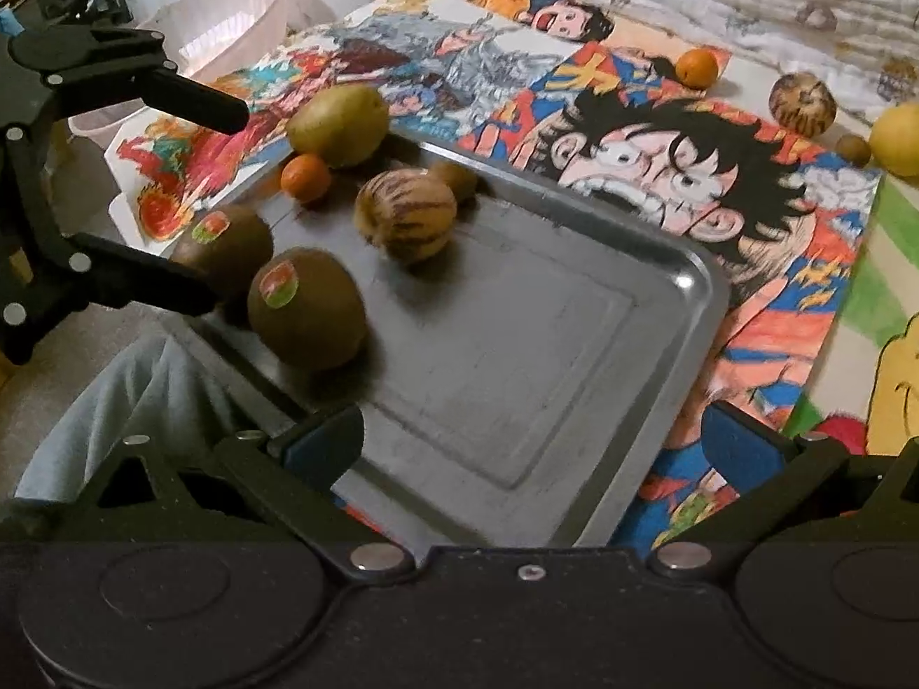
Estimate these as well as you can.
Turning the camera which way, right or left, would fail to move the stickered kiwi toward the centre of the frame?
right
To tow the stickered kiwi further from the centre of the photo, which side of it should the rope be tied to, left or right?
left
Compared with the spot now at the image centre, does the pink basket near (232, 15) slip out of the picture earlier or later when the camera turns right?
earlier
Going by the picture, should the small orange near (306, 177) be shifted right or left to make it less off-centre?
right
